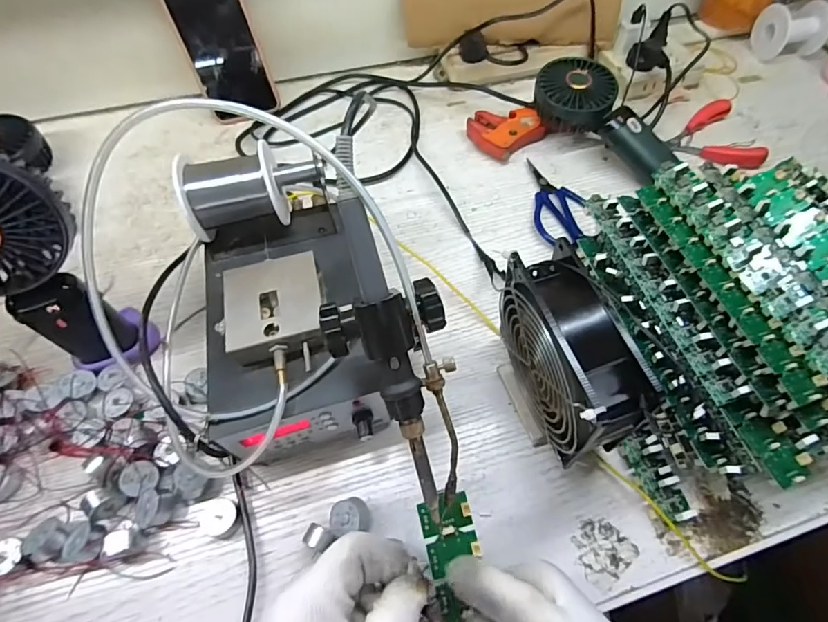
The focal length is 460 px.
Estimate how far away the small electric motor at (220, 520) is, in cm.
32.1
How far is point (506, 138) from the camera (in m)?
0.536
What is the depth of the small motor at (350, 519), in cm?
32.0
